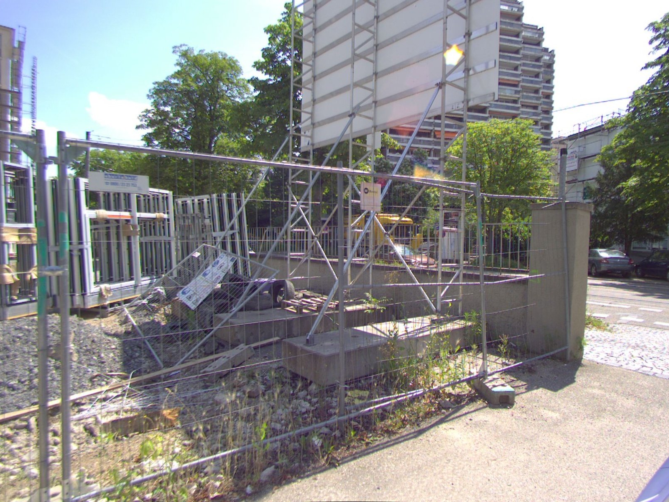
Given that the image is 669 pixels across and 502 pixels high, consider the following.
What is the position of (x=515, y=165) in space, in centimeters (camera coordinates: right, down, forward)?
(1301, -588, 2911)

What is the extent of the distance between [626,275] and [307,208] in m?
17.4

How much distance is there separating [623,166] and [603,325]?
20989 millimetres

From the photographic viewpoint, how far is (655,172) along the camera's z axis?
20588 mm

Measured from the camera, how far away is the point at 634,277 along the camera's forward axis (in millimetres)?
20072

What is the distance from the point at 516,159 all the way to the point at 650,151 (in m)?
9.30

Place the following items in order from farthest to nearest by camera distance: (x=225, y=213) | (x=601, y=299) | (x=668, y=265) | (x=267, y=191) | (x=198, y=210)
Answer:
(x=267, y=191)
(x=668, y=265)
(x=601, y=299)
(x=198, y=210)
(x=225, y=213)

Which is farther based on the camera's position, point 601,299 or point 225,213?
point 601,299

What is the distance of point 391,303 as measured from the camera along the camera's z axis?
295 inches

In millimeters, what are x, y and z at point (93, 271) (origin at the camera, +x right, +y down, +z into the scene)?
(-4416, 366, 7836)

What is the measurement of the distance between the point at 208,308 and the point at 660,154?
2510cm

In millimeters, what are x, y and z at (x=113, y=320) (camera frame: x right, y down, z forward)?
(-3920, 1190, 7579)

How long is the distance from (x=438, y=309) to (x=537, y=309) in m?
1.75

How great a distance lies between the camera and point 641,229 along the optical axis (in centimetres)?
2456

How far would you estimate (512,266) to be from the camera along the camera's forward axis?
19.5ft

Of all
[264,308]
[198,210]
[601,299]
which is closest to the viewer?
[264,308]

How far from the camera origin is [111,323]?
7.42 metres

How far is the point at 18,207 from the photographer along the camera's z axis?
6.91 m

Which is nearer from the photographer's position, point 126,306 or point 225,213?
point 126,306

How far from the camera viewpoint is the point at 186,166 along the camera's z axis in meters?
25.1

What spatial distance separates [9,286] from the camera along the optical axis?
646 cm

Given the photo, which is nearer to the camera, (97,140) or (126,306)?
(97,140)

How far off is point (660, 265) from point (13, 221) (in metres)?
25.1
